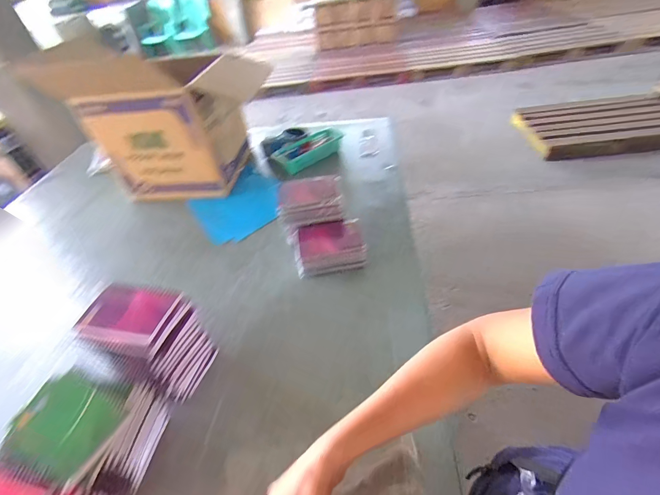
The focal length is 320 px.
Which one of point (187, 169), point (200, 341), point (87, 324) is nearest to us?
point (87, 324)

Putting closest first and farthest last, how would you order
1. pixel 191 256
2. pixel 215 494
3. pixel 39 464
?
1. pixel 39 464
2. pixel 215 494
3. pixel 191 256

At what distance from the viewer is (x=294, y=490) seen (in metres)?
0.287

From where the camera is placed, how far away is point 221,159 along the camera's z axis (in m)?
0.879

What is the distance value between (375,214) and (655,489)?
614mm

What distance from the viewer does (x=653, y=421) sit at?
19.1 cm

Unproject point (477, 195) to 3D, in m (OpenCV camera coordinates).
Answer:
(1.024, -0.358, 2.244)

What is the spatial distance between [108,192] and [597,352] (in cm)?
114.3

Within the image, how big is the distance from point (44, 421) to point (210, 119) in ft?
2.157

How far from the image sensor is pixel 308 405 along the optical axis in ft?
1.595

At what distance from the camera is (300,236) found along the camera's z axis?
660 millimetres

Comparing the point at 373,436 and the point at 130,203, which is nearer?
the point at 373,436

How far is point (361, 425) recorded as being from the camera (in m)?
0.307

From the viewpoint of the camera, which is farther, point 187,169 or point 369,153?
point 369,153

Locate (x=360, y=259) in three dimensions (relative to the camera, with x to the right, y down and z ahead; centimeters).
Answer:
(6.0, 2.4, 64.0)

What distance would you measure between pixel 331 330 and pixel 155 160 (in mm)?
649

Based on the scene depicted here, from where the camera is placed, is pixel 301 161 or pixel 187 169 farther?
pixel 301 161

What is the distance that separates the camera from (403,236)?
70.2 cm

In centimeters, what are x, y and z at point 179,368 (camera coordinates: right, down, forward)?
(-23.0, 18.6, 49.7)

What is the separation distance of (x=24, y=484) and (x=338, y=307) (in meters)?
0.442

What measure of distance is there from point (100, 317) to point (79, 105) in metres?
0.613

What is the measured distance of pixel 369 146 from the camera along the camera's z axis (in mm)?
1002

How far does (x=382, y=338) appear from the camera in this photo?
58.9 cm
